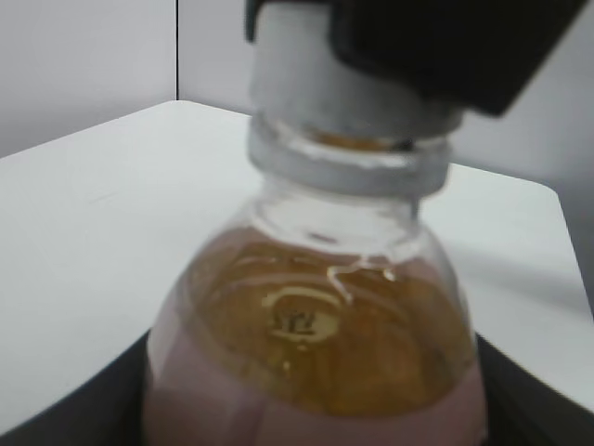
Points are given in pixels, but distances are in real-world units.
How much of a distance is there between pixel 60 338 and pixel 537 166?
22.89 inches

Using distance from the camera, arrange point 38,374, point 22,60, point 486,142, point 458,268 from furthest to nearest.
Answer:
point 486,142
point 22,60
point 458,268
point 38,374

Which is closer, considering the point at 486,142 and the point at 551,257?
the point at 551,257

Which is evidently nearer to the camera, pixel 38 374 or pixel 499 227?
pixel 38 374

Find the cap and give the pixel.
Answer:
(316, 83)

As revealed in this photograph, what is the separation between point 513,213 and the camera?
0.516 m

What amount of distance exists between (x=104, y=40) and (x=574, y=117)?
24.20 inches

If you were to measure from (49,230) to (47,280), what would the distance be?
2.68 inches

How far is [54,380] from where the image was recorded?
25.5cm

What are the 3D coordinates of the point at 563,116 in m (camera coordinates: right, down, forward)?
(0.332, -0.113, 0.573)

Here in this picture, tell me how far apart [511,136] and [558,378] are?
38.0cm

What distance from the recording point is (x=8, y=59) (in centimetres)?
51.8

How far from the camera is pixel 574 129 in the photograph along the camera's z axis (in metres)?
0.575

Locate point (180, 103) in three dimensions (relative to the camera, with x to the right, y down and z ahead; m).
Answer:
(-0.184, -0.164, 0.723)

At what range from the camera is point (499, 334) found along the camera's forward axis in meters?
0.335

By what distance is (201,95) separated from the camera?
2.428 ft

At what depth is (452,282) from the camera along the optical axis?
37.7 centimetres

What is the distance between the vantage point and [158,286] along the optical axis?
33.6cm
